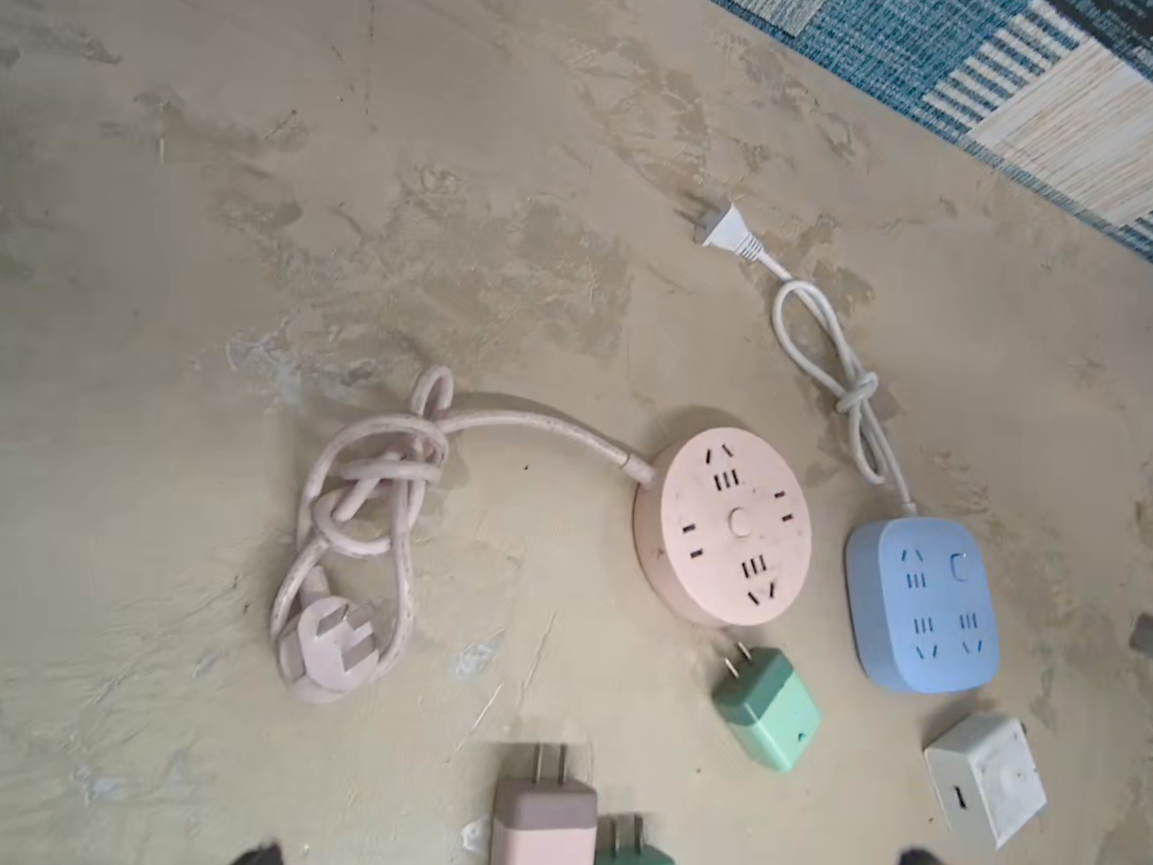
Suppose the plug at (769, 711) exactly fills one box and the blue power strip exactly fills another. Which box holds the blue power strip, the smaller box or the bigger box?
the bigger box
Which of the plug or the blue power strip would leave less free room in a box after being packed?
the blue power strip
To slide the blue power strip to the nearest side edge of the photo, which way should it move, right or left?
right
